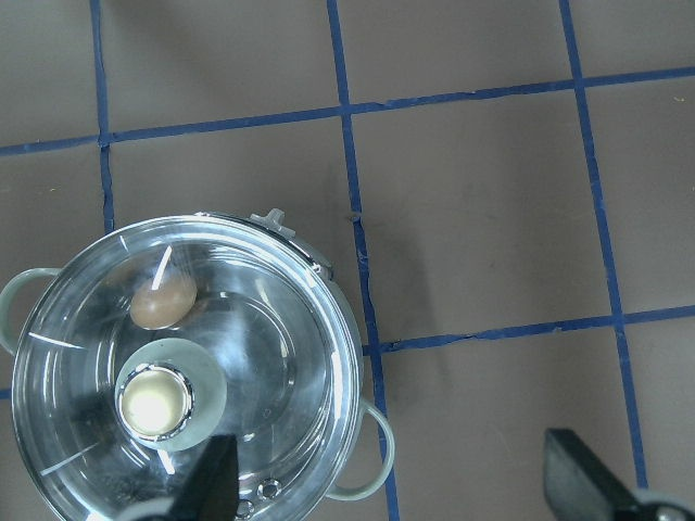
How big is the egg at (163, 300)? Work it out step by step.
Real size: about 5.6 cm
Edges: (131, 317), (194, 284)
Apparent size = sqrt((194 - 131)^2 + (317 - 284)^2) = 71 px
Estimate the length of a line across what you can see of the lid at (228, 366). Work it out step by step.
Real size: about 23.6 cm
Edges: (15, 368), (359, 366)
Apparent size = sqrt((359 - 15)^2 + (368 - 366)^2) = 344 px
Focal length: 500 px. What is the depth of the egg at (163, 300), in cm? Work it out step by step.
Depth = focal length * real size / apparent size = 500 * 5.6 / 71 = 39.4 cm
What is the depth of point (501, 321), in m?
0.479
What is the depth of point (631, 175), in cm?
49.1
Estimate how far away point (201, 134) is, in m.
0.497
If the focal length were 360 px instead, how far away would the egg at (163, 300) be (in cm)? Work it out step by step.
Depth = focal length * real size / apparent size = 360 * 5.6 / 71 = 28.4 cm
